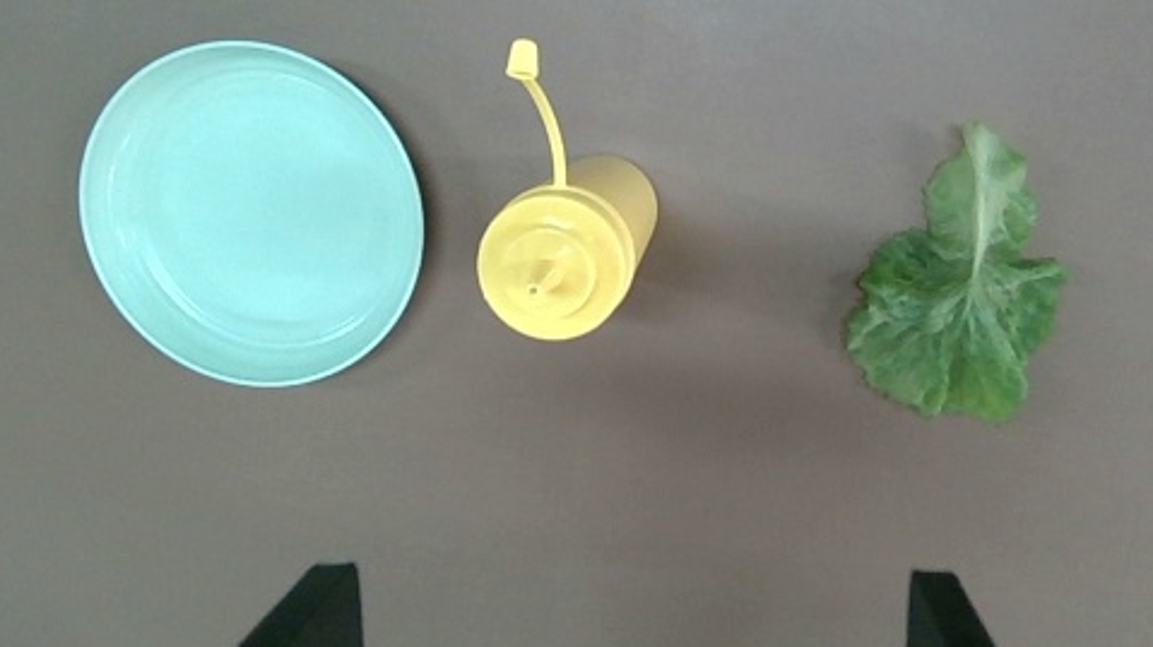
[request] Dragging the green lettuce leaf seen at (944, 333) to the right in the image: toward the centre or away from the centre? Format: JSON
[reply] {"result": "away from the centre"}
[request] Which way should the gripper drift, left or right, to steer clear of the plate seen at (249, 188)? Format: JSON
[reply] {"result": "right"}
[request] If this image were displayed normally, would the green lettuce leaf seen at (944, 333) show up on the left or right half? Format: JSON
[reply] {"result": "right"}
